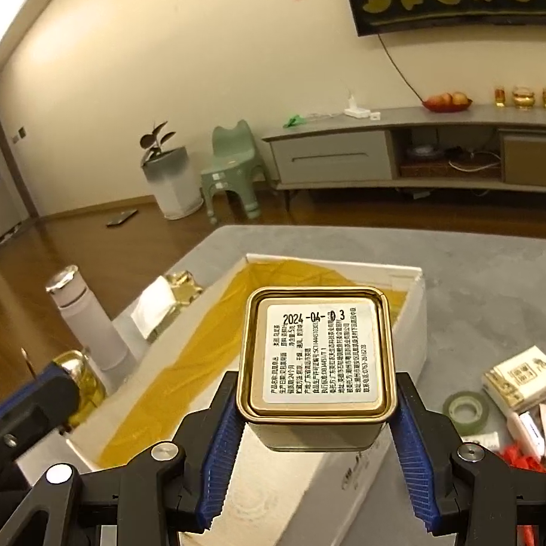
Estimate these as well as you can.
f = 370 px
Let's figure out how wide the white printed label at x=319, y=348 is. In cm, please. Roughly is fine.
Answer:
3 cm, roughly.
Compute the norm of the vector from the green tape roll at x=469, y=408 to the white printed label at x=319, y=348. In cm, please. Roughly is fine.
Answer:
Around 29 cm, point to point.
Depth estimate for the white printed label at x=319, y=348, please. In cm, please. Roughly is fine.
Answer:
Approximately 11 cm.
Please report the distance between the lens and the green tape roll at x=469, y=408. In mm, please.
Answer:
Roughly 335 mm from the viewpoint.
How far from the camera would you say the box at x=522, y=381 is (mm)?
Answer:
About 314 mm from the camera.
